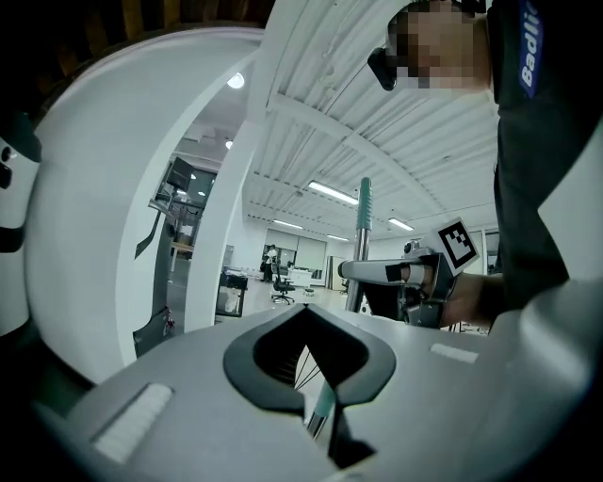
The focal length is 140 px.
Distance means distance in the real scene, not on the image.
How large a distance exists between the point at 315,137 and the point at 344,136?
496 millimetres

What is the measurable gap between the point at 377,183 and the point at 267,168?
2.264 metres

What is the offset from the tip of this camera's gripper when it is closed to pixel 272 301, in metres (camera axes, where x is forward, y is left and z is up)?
(3.455, 0.814, -1.719)

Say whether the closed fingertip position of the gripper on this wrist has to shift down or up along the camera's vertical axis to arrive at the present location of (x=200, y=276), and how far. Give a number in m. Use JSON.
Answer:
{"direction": "down", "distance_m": 0.289}

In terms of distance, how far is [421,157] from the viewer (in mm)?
1632

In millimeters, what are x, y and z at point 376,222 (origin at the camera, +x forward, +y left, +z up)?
(4208, -2341, 425)

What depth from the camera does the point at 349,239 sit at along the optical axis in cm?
563.0

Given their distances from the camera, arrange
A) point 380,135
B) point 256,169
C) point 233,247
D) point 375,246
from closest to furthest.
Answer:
point 380,135
point 256,169
point 375,246
point 233,247

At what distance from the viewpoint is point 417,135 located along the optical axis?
1307mm

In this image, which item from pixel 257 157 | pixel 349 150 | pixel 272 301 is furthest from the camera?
pixel 272 301

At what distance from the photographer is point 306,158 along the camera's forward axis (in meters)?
2.283

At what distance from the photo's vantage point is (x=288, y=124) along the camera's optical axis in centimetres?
163.1

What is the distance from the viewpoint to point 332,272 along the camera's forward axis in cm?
605.6

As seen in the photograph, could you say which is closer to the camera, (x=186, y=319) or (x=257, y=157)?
(x=186, y=319)

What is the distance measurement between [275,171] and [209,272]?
7.884ft

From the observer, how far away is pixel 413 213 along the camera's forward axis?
3.376 m

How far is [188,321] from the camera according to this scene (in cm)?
92.2

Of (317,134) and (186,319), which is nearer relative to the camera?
(186,319)

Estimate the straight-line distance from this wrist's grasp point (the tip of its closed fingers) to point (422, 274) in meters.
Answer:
0.141

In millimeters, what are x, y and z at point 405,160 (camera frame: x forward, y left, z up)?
(1798, -1626, 1197)

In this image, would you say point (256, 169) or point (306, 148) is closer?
point (306, 148)

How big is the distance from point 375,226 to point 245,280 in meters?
4.143

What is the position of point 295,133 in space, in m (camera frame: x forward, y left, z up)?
(1.772, 0.106, 1.477)

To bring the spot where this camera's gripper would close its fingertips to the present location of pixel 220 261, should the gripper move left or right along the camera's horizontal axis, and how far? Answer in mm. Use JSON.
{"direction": "left", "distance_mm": 721}

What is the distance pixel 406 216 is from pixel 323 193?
2.656 metres

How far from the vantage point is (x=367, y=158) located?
200.8 centimetres

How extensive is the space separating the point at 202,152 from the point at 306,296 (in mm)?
7762
